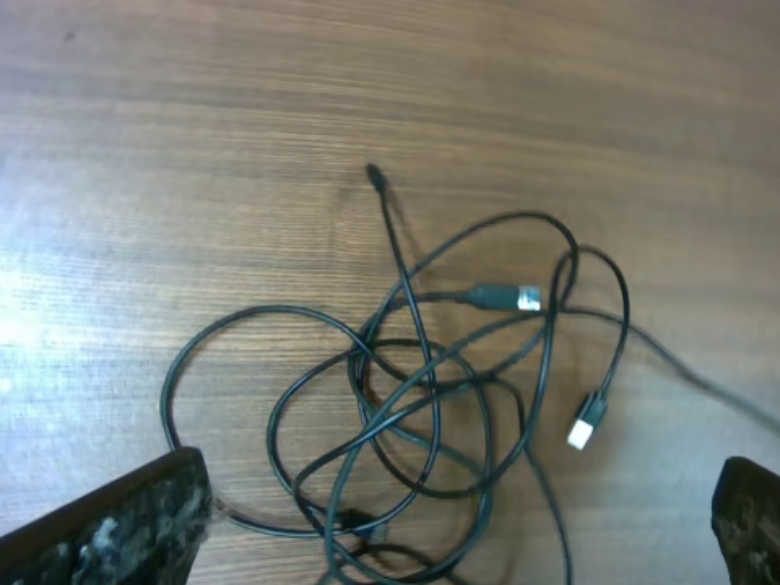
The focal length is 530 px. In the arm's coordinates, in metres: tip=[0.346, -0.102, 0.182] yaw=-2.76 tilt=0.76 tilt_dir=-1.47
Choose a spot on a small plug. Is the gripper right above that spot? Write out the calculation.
Small plug: at (592, 408)
Where the gripper would land: (373, 450)
Error right in the picture ≈ 0.126 m
Error up in the picture ≈ 0.025 m
Picture right, in the arm's axes = (cos(yaw), sin(yaw)) = (cos(-2.76), sin(-2.76)) = (-0.928, -0.372)
Picture up, in the arm's axes = (-sin(yaw), cos(yaw)) = (0.372, -0.928)
Move = error right * picture right + error up * picture up = 0.126 * (-0.928, -0.372) + 0.025 * (0.372, -0.928) = (-0.108, -0.070) m
New position = tip + move = (0.346, -0.102) + (-0.108, -0.070) = (0.238, -0.172) m
Length of the move = sqrt((-0.108)^2 + (-0.070)^2) = 0.129 m
Lined up (within 0.02 m)? 0.129 >= 0.02, so no
